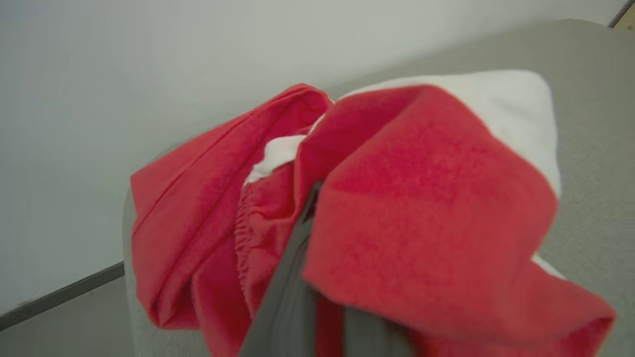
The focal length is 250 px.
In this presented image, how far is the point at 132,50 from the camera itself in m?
0.241

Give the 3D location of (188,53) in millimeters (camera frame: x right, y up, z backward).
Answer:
(-141, 135, -268)

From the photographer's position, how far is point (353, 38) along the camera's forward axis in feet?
1.114

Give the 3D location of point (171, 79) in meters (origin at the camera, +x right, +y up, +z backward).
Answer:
(-0.168, 0.112, -0.282)

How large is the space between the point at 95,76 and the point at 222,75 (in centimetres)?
12.8

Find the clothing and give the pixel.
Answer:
[427, 208]

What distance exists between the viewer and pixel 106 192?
374 mm

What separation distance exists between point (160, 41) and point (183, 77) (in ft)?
0.147

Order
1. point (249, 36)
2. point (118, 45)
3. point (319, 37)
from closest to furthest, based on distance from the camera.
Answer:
point (118, 45), point (249, 36), point (319, 37)

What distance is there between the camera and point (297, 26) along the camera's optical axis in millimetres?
294

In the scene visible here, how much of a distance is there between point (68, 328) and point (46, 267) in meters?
0.126

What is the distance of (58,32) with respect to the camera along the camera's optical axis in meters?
0.202

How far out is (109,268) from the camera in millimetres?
458

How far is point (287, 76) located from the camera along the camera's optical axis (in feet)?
1.119

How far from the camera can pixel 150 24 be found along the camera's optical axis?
230mm

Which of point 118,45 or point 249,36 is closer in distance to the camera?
point 118,45

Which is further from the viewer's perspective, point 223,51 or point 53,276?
point 53,276

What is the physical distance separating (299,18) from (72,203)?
423mm
